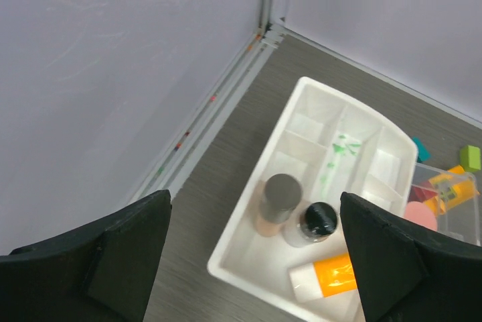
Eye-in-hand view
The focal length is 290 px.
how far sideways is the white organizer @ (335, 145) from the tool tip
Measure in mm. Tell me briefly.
For the white organizer: 101 mm to the right.
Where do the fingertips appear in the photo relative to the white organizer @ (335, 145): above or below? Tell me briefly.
The fingertips appear below the white organizer @ (335, 145) in the photo.
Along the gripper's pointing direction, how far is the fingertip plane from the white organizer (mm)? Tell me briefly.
About 174 mm along the axis.
